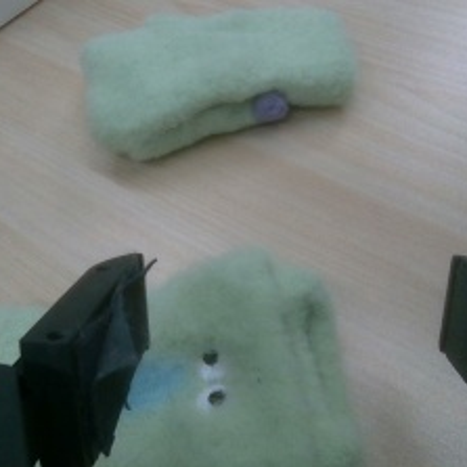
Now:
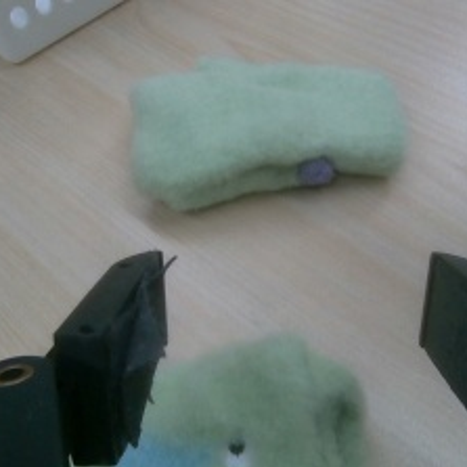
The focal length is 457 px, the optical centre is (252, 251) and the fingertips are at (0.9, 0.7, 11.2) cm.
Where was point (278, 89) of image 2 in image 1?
[225, 32]
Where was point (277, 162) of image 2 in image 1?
[229, 99]
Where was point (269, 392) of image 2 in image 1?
[234, 298]
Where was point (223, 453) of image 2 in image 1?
[197, 364]
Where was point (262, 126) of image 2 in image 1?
[211, 66]
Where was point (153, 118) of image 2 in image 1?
[104, 72]
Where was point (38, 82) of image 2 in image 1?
out of view
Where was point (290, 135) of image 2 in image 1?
[238, 71]
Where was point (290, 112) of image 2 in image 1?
[237, 50]
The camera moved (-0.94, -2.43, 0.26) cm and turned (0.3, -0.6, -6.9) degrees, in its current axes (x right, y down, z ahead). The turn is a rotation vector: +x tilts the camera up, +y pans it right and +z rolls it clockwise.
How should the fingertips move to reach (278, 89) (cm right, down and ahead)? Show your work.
Same point in image 1: (225, 32)
Lens distortion: small
Corrected for the turn = (225, 32) rotated by (-0.3, 0.6, 6.9) degrees = (256, 34)
Shift in y = 34 − 89 = -55 px
Pixels from centre = 34 − 251 = -217 px
Depth = (focal length × move down − pixels from centre × move ahead) ÷ shift = (457 × (-2.43) − (-217) × 0.26) ÷ (-55) = (-1110.51 − (-56.42)) ÷ (-55) = -1054.09 ÷ (-55) = 19.2 cm
Right of the camera = (x − centre x) × depth ÷ focal length = (278 − 252) × 19.2 ÷ 457 = 1.1 cm
Down from the camera = (y − centre y) × depth ÷ focal length = (89 − 251) × 19.2 ÷ 457 = -6.8 cm
Offset = (right, down, depth) − fingertips = (1.1, -6.8, 19.2) − (0.9, 0.7, 11.2) = (0.2, -7.5, 8.0) cm
Between the fingers? no
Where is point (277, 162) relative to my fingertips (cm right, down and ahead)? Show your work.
Same point in image 1: (229, 99)
Lens distortion: small
Corrected for the turn = (229, 99) rotated by (-0.3, 0.6, 6.9) degrees = (252, 100)
Shift in y = 100 − 162 = -62 px
Pixels from centre = 100 − 251 = -151 px
Depth = (focal length × move down − pixels from centre × move ahead) ÷ shift = (457 × (-2.43) − (-151) × 0.26) ÷ (-62) = (-1110.51 − (-39.26)) ÷ (-62) = -1071.25 ÷ (-62) = 17.3 cm
Right of the camera = (x − centre x) × depth ÷ focal length = (277 − 252) × 17.3 ÷ 457 = 0.9 cm
Down from the camera = (y − centre y) × depth ÷ focal length = (162 − 251) × 17.3 ÷ 457 = -3.4 cm
Offset = (right, down, depth) − fingertips = (0.9, -3.4, 17.3) − (0.9, 0.7, 11.2) = (0.0, -4.1, 6.1) cm
Between the fingers? no
